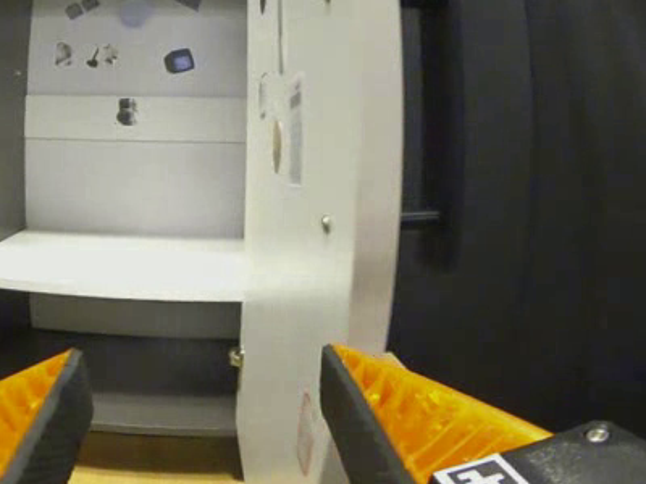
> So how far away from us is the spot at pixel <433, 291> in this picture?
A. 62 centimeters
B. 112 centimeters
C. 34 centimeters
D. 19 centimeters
B
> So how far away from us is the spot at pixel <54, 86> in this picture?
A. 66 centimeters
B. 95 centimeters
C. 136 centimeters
A
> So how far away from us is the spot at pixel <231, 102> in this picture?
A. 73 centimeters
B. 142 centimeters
A
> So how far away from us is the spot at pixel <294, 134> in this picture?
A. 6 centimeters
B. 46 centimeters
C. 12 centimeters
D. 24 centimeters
D
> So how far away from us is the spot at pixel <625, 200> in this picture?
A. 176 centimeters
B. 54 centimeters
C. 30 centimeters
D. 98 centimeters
D
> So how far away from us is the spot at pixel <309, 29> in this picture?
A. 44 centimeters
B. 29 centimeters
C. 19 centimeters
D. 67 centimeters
C
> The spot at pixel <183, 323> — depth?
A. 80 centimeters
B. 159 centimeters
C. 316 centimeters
A
